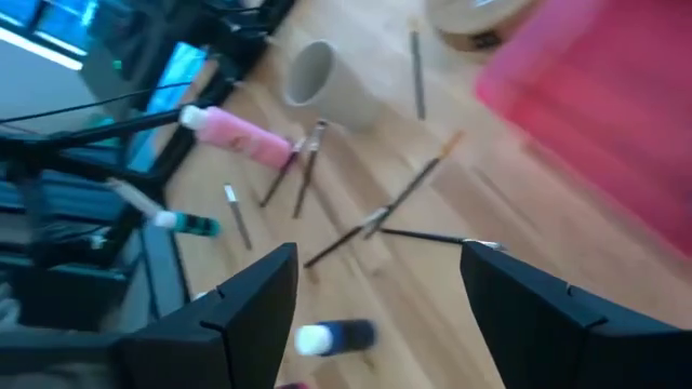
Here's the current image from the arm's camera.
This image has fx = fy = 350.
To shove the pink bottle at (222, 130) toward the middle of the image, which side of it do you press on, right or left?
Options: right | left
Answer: left
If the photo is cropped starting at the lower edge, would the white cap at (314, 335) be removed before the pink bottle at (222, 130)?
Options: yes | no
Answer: yes
